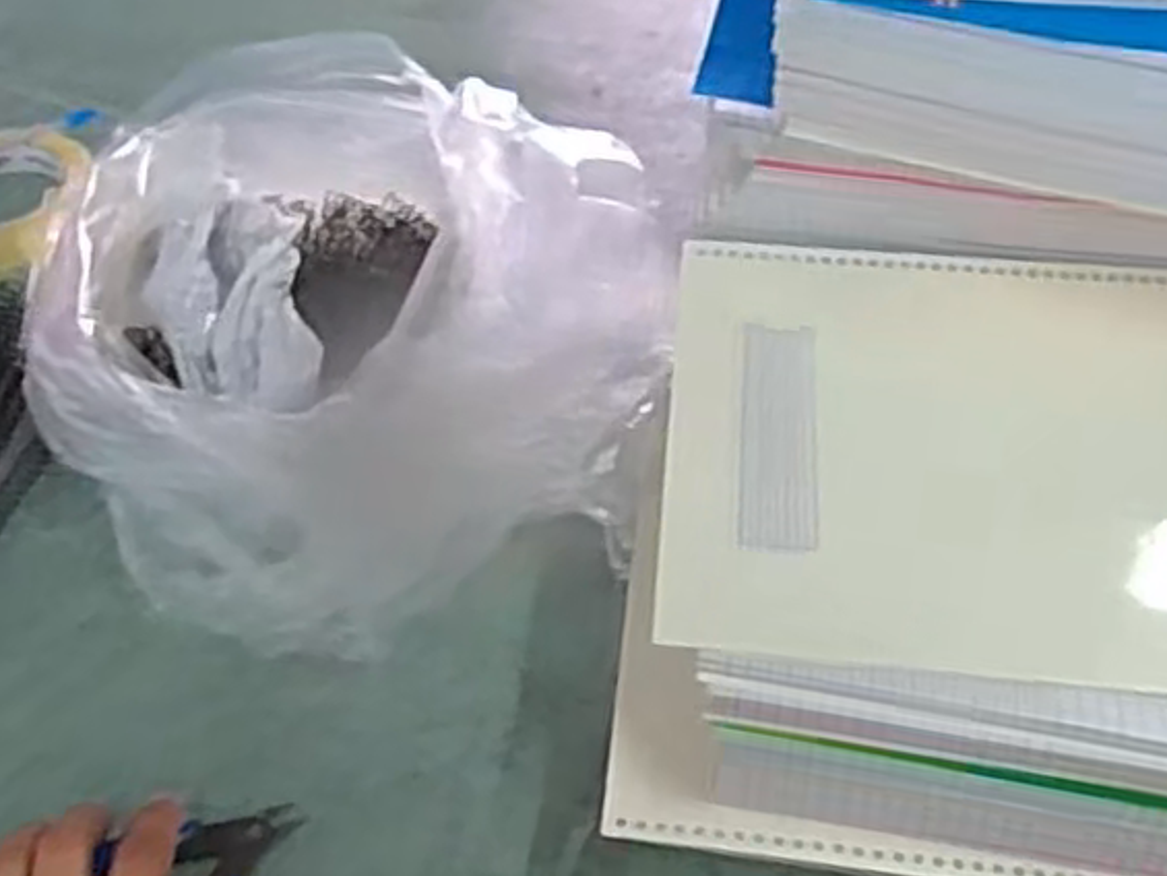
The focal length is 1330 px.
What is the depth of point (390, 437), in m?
0.569
